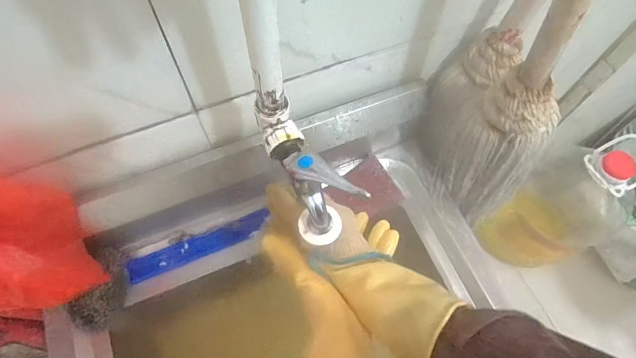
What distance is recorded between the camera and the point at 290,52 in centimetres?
43.3

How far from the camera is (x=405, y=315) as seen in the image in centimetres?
35.2

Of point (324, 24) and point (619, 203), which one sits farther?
point (619, 203)

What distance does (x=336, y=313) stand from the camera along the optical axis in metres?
0.382

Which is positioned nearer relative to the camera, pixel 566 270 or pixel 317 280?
pixel 317 280

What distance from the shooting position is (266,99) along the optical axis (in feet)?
1.167

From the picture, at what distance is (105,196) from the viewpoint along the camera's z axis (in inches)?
19.37

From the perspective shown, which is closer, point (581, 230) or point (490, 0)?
point (490, 0)

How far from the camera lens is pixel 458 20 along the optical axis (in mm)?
500

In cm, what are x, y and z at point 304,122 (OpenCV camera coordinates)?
(-1.9, -7.5, 52.9)

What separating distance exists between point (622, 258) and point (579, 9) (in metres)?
1.091

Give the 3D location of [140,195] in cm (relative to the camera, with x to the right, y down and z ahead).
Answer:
(-23.1, 2.2, 51.5)

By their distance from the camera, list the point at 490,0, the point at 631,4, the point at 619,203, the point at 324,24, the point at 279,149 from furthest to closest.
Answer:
the point at 619,203
the point at 631,4
the point at 490,0
the point at 324,24
the point at 279,149

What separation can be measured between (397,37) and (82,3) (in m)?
0.335

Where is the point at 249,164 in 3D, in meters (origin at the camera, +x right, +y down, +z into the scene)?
(-0.089, -0.018, 0.518)

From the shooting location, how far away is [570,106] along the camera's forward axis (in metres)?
0.919

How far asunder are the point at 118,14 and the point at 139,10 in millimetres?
17

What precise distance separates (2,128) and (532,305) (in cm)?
134.0

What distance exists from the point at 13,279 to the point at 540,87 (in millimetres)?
591

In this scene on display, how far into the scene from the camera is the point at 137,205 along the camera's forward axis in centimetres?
51.8

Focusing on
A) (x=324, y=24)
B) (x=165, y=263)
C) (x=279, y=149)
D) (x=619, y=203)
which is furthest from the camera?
(x=619, y=203)

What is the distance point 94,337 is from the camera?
1.680 feet

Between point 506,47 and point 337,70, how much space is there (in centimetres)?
21.5
